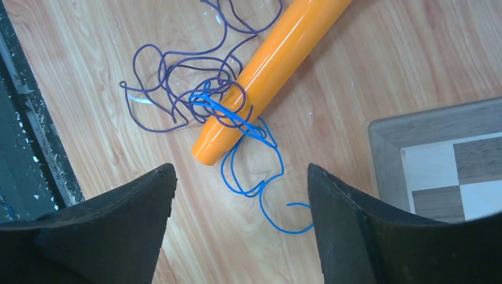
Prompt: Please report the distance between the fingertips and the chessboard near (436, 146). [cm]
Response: ~14.3 cm

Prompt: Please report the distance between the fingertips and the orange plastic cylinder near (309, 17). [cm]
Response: ~11.8 cm

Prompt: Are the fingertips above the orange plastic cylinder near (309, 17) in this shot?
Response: no

